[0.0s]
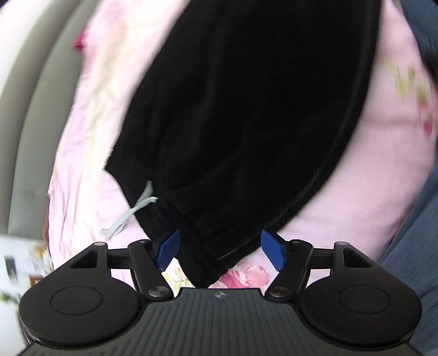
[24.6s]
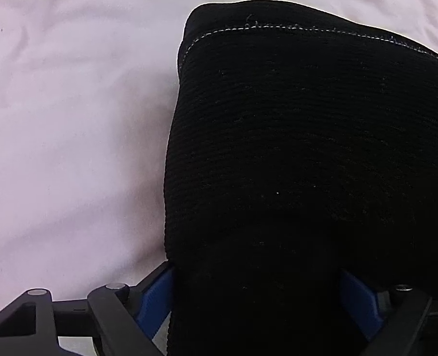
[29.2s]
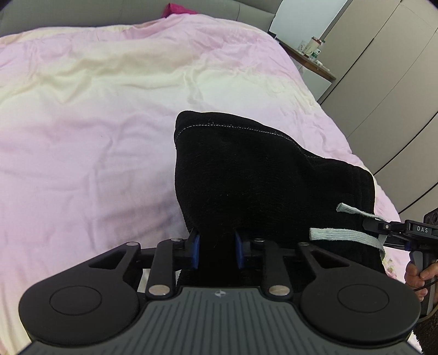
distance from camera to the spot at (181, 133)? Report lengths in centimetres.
The spot at (181, 133) sits 16.2 cm from the camera.

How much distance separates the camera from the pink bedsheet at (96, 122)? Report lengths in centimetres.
The picture puts the pink bedsheet at (96, 122) at a depth of 29.3 cm.

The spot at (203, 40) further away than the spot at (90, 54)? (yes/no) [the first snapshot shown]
no

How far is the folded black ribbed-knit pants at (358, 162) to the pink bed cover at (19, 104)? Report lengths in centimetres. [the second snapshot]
The actual distance between the folded black ribbed-knit pants at (358, 162) and the pink bed cover at (19, 104) is close to 17.1 cm.

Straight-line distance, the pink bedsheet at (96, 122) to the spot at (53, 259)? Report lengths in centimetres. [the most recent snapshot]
A straight line from the pink bedsheet at (96, 122) to the spot at (53, 259) would be 23.2 cm long.

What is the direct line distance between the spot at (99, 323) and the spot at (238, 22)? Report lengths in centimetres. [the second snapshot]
The distance separating the spot at (99, 323) and the spot at (238, 22) is roughly 13.4 cm.

